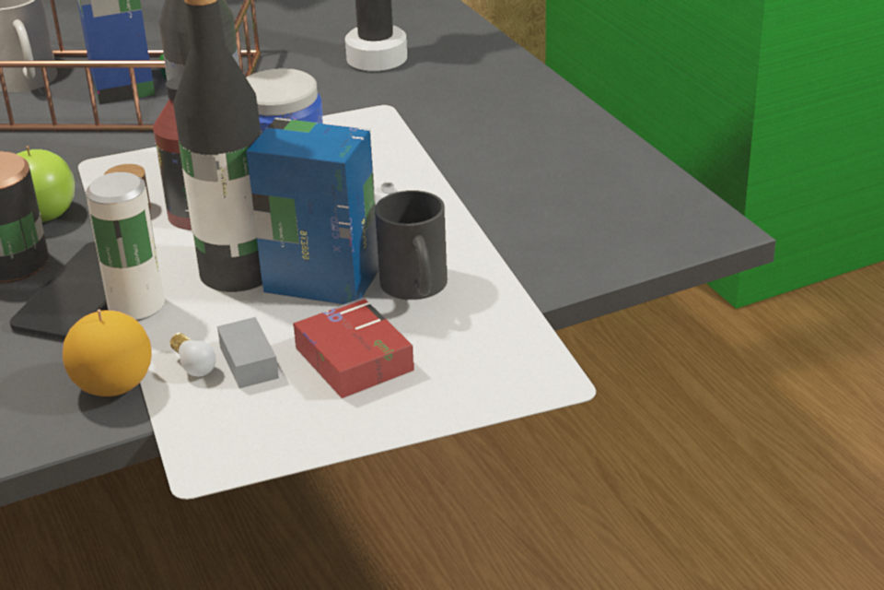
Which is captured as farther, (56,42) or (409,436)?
(56,42)

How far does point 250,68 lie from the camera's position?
5.942 feet

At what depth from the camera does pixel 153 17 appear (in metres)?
1.979

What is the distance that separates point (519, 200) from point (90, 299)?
45.2cm

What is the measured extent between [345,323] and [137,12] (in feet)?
1.981

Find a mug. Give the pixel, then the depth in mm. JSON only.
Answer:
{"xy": [412, 245], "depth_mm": 1356}

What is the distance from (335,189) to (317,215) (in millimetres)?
36

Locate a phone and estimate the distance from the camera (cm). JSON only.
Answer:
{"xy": [64, 297], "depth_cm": 140.0}

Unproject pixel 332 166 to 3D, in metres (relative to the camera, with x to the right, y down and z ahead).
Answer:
(-0.097, -0.114, 1.304)

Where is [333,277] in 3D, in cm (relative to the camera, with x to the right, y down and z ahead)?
(-10.1, -1.6, 137.3)

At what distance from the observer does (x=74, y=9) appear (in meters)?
2.010

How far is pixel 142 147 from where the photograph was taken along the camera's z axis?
1667 mm

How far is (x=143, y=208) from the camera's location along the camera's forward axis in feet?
4.342

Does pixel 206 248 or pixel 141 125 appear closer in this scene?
pixel 206 248

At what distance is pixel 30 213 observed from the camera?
55.95 inches

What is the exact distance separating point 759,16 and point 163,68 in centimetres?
87.9

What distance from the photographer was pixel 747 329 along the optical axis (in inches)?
93.41

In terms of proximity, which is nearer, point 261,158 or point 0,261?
point 261,158

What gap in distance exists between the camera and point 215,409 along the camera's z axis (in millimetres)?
1261
